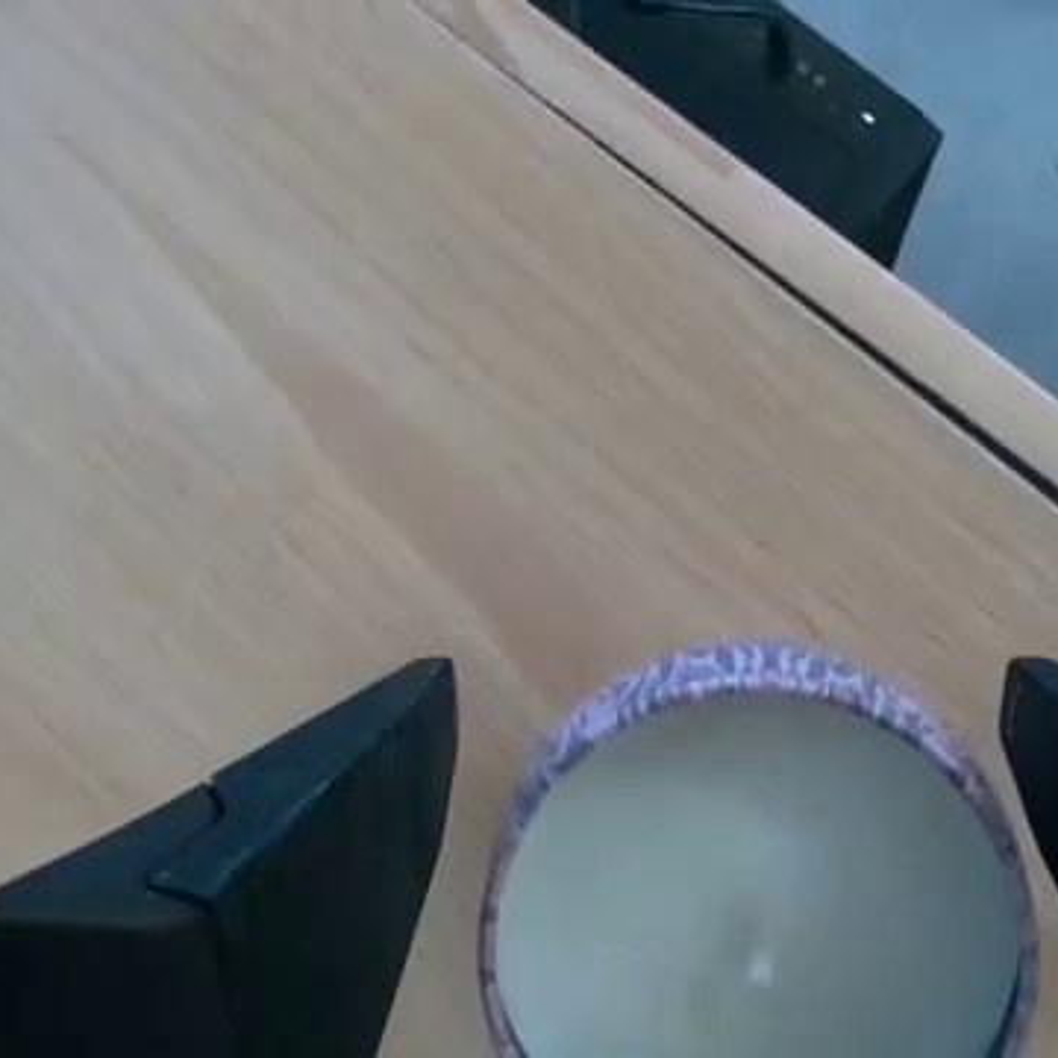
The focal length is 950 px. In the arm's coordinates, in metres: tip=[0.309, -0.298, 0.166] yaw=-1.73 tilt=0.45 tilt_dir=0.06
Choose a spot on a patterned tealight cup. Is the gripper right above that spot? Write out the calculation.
Patterned tealight cup: pixel (753, 894)
Spot straight below the gripper: (750, 690)
Offset right in the picture ≈ 0.000 m
Offset up in the picture ≈ -0.021 m
Picture right, in the arm's axes = (cos(yaw), sin(yaw)) = (cos(-1.73), sin(-1.73)) = (-0.159, -0.987)
Picture up, in the arm's axes = (-sin(yaw), cos(yaw)) = (0.987, -0.159)
Move = offset right · picture right + offset up · picture up = 0.000 · (-0.159, -0.987) + (-0.021) · (0.987, -0.159) = (-0.021, 0.003) m
Target = tip + move = (0.309, -0.298) + (-0.021, 0.003) = (0.288, -0.295) m
Distance to move = √((-0.021)² + 0.003²) = 0.021 m
Lined up (within 0.02 m)? 0.021 ≥ 0.02, so no
